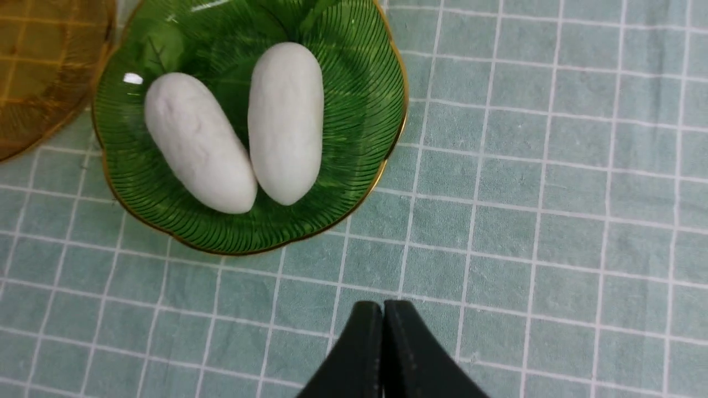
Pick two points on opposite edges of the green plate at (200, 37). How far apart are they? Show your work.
Physical size ≈ 24.6 cm
Edge pixels: (95, 127), (402, 127)
Apparent size = 402 - 95 = 307 px
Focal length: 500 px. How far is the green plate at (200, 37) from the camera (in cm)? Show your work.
Distance = focal length * physical size / apparent size = 500 * 24.6 / 307 = 40.1 cm
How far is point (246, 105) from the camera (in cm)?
42.8
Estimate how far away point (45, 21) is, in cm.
46.9
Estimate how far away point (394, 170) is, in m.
0.404
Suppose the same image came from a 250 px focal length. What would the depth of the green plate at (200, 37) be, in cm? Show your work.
Distance = focal length * physical size / apparent size = 250 * 24.6 / 307 = 20.0 cm
